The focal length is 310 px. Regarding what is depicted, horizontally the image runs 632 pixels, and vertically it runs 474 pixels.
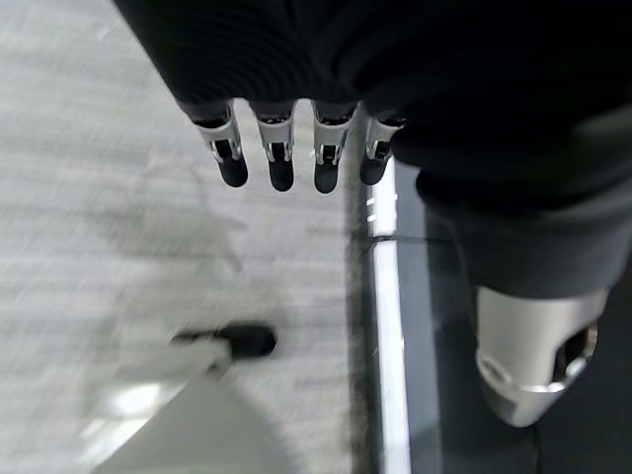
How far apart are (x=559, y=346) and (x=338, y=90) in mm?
82

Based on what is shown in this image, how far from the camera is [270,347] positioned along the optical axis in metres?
0.555

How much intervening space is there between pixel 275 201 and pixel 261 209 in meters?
0.032

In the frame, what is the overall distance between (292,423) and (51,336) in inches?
16.47

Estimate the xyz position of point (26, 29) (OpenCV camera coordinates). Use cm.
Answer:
(-52.0, -39.6, 52.9)

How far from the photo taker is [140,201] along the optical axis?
0.547m

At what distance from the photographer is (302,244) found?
24.17 inches

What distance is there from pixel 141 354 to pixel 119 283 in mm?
123

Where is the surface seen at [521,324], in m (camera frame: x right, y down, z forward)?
(0.049, 0.017, 0.076)

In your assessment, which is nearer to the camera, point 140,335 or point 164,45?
point 164,45

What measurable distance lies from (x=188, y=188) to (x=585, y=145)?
607 mm

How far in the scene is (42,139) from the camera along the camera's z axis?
20.34 inches

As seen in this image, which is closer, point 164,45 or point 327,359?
point 164,45

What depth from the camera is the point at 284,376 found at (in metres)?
0.568

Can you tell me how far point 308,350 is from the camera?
58.8cm

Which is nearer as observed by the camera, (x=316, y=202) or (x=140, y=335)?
(x=140, y=335)

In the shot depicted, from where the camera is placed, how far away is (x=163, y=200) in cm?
55.8

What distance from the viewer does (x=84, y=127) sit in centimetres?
53.7

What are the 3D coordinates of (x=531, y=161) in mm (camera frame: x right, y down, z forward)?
(35, -16, 53)

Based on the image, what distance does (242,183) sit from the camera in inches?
7.60

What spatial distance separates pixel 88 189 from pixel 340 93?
60.6 cm
